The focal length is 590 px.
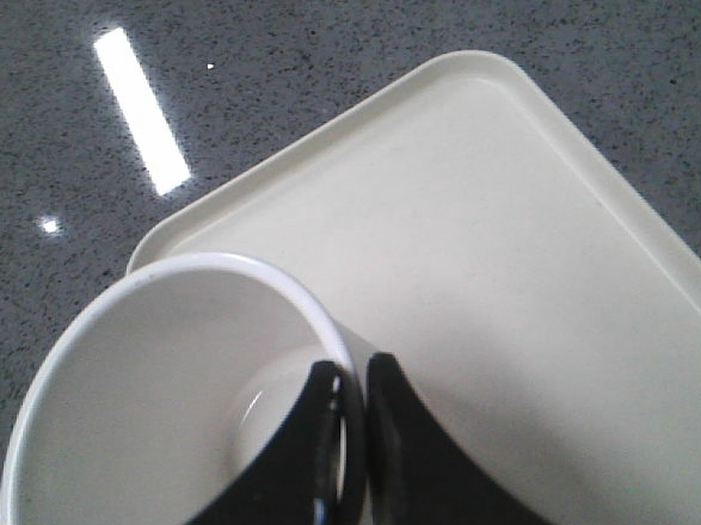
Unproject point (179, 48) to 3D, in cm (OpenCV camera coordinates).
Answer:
(-10.4, -13.0, 35.4)

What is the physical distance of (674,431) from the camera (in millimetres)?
221

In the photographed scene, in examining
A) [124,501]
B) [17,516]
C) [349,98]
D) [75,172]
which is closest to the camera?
[17,516]

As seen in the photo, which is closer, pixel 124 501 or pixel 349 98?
pixel 124 501

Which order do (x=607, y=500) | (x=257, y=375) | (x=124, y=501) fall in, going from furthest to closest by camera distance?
(x=607, y=500) → (x=257, y=375) → (x=124, y=501)

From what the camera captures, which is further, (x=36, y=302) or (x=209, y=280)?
(x=36, y=302)

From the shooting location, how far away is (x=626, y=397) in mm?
229

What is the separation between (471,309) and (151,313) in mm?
146

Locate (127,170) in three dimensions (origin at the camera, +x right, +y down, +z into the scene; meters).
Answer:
(-0.125, -0.052, 0.330)

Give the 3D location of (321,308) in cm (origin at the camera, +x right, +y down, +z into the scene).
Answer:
(-0.6, 0.9, 12.1)

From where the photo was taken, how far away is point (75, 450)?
148mm

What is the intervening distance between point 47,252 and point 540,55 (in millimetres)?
279

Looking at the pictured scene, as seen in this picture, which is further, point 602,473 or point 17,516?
point 602,473

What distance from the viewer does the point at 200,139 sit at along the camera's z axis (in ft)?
1.07

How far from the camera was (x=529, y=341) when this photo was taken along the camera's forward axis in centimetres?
24.4

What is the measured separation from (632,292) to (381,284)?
0.10 metres

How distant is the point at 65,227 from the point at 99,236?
0.080 ft

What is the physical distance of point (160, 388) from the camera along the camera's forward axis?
168 millimetres

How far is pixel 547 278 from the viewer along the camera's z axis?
0.25m

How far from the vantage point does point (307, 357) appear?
18.8 cm

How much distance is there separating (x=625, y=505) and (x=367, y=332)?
0.383 feet

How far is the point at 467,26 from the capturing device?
311mm

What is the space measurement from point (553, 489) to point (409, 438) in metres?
0.17
